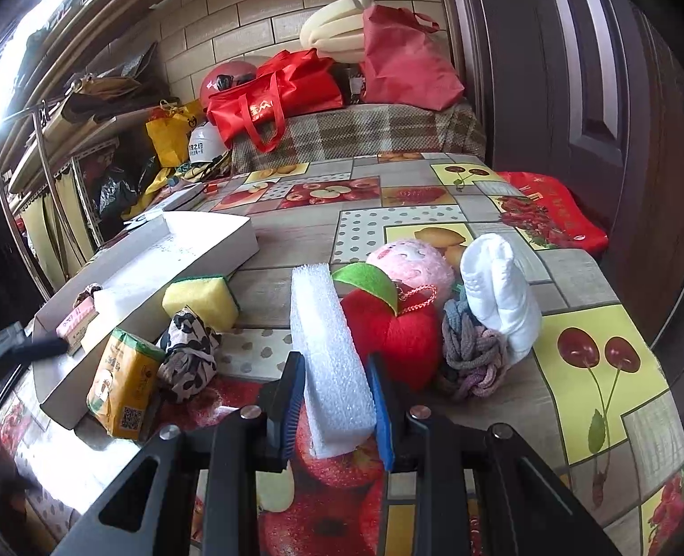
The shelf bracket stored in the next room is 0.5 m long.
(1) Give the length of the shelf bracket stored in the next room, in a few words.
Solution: 0.5 m
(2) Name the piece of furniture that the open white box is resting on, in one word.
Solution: Table
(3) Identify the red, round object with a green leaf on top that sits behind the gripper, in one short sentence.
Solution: It is a soft toy apple.
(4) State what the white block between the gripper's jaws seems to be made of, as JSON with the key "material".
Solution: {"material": "foam"}
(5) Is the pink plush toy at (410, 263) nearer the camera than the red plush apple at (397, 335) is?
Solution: No
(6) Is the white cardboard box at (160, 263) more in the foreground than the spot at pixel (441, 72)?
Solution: Yes
